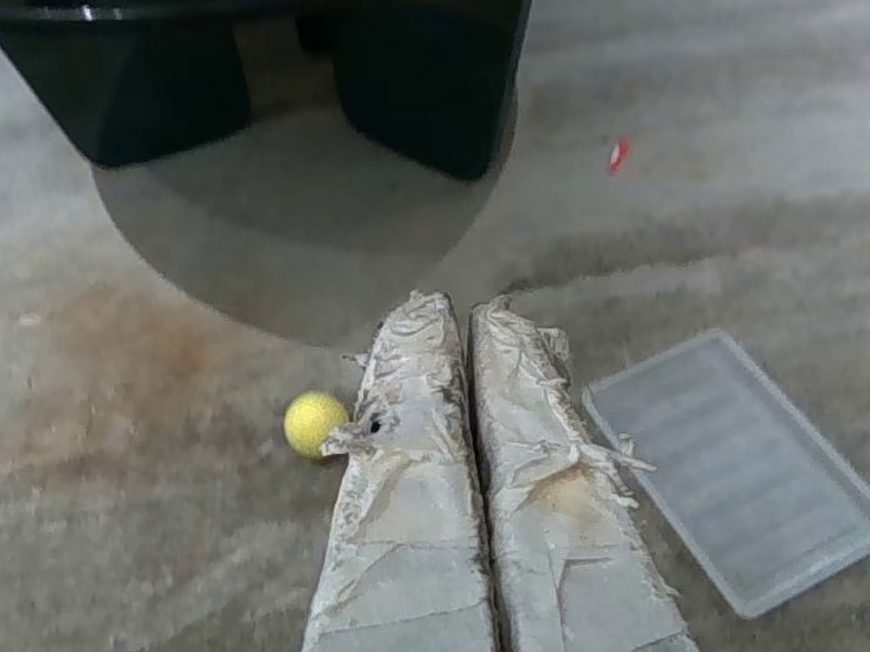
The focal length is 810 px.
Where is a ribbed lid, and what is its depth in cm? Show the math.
Position in the image: (741, 470)
Endpoints: (660, 355), (826, 578)
Span in pixels = √((826 - 660)² + (578 - 355)²) = 278 px
Physical span ≈ 27.3 cm
Distance = focal length × physical span / span in pixels = 810 × 27.3 / 278 = 79.5 cm
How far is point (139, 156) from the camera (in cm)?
113.2
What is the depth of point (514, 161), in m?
1.08
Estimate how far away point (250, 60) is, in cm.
126.3
